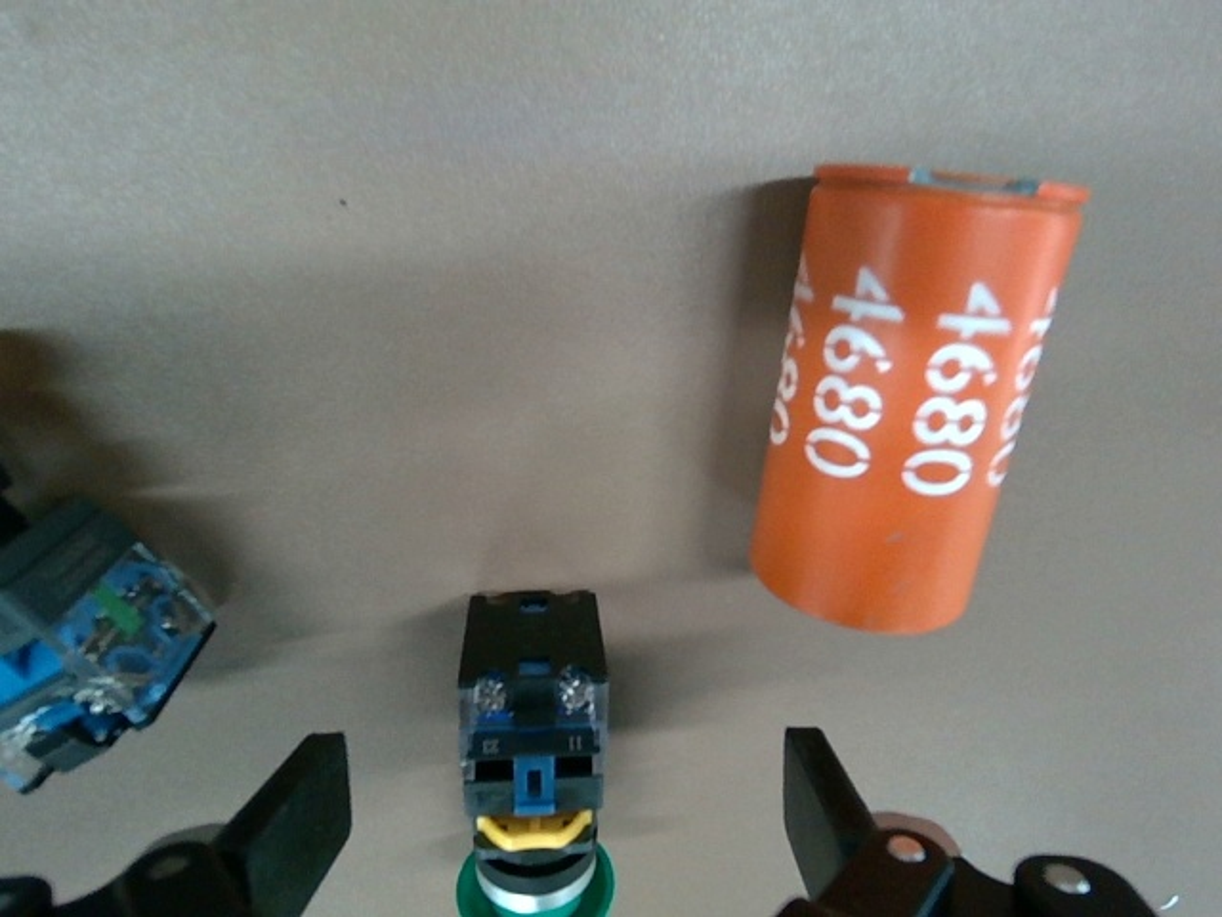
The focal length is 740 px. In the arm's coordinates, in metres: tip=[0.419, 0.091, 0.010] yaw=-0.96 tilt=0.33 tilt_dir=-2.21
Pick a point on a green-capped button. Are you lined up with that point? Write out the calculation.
Green-capped button: pixel (535, 719)
Going straight down, the gripper lands at: (570, 746)
Gap right in the picture ≈ -0.007 m
Gap up in the picture ≈ 0.018 m
Picture right, in the arm's axes = (cos(yaw), sin(yaw)) = (cos(-0.96), sin(-0.96)) = (0.574, -0.819)
Picture up, in the arm's axes = (-sin(yaw), cos(yaw)) = (0.819, 0.574)
Move = gap right × picture right + gap up × picture up = -0.007 × (0.574, -0.819) + 0.018 × (0.819, 0.574) = (0.011, 0.016) m
Target = tip + move = (0.419, 0.091) + (0.011, 0.016) = (0.430, 0.107) m
Distance to move = √(0.011² + 0.016²) = 0.019 m
Lined up (within 0.02 m)? 0.019 < 0.02, so yes
